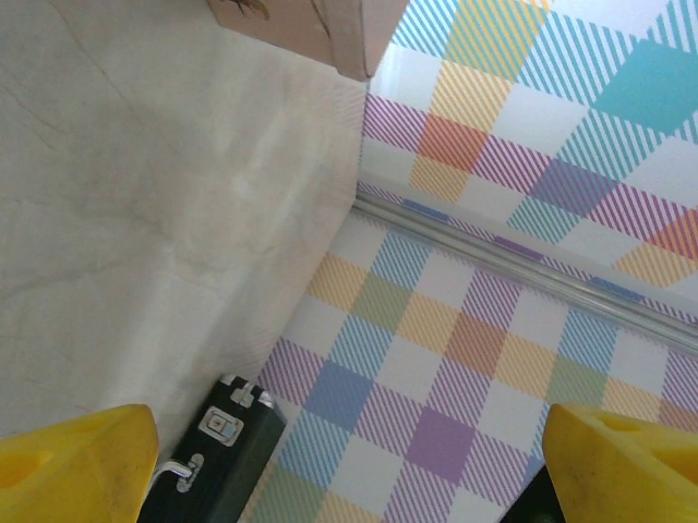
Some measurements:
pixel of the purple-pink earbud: purple-pink earbud not visible
